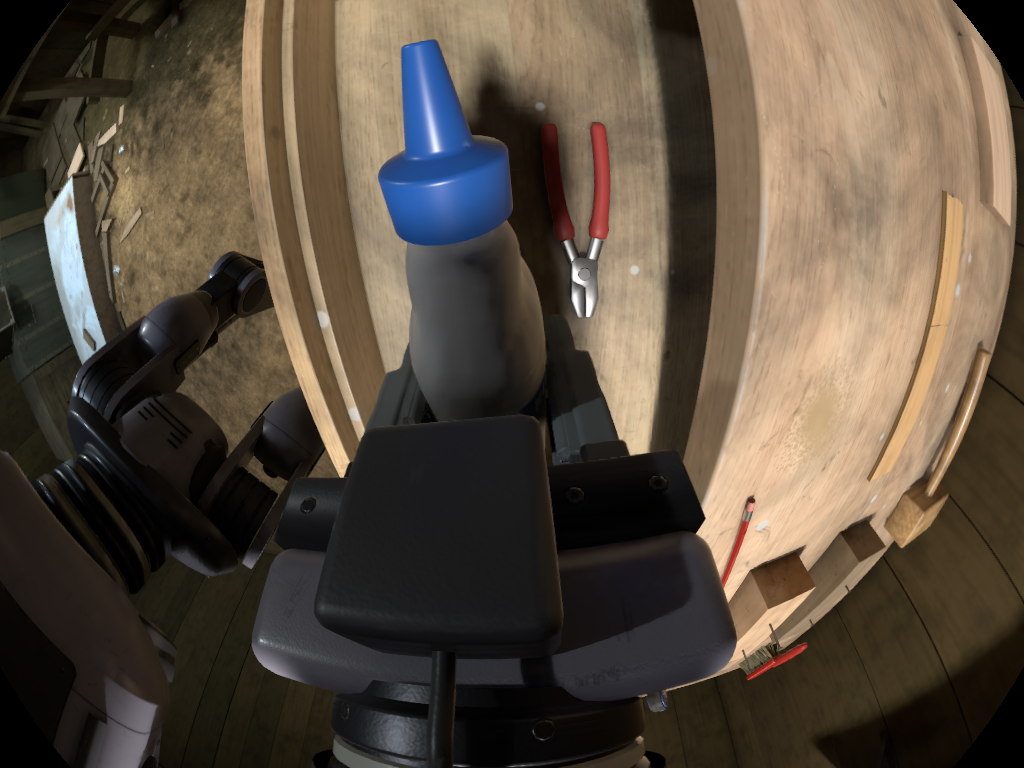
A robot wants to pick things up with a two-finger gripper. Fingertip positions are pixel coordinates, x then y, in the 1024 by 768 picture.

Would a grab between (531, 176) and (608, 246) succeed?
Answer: Yes

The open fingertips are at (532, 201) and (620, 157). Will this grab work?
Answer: Yes

